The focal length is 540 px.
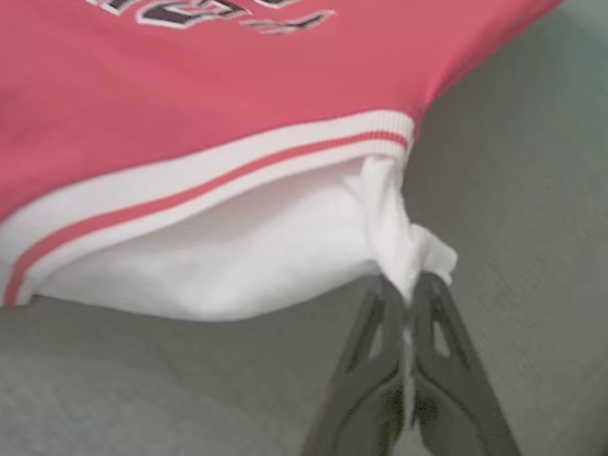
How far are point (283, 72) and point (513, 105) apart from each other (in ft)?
0.539

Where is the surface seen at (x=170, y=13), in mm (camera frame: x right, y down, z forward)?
(-54, -89, 236)

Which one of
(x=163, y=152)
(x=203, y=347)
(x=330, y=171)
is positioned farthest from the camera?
(x=203, y=347)

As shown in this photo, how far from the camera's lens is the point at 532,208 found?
262 millimetres

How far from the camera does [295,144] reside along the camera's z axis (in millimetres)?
158

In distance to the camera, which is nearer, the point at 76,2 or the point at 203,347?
the point at 203,347

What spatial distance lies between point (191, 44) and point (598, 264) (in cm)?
21.9

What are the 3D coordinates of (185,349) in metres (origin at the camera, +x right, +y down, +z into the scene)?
(-0.041, 0.043, 0.197)

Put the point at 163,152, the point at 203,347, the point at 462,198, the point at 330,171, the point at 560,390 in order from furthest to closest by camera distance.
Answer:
the point at 462,198 > the point at 560,390 > the point at 203,347 > the point at 163,152 > the point at 330,171

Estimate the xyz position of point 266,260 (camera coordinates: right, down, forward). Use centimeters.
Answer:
(-1.0, 0.9, 15.3)

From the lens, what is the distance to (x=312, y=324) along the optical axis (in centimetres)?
20.9

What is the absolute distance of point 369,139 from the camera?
149 mm

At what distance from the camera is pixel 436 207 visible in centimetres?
24.7

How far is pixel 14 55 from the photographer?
7.67 inches

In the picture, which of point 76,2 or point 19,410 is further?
point 76,2

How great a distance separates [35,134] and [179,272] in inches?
2.63

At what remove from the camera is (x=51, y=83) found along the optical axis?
7.41 inches

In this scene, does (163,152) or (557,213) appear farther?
(557,213)

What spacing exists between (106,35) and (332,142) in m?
0.117

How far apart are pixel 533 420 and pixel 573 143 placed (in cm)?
17.0

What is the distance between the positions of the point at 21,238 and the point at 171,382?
0.213ft

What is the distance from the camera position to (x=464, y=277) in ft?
0.762

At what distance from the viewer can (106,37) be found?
8.64 inches
